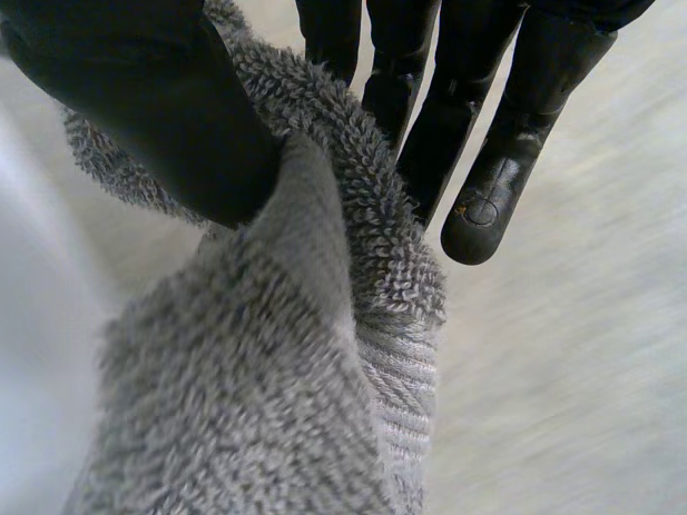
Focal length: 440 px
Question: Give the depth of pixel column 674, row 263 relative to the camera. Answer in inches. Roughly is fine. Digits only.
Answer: 21

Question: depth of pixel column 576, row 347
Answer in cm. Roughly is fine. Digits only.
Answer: 54

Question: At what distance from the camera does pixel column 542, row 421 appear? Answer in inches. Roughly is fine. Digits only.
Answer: 21

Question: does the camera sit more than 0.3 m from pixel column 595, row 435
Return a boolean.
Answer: true

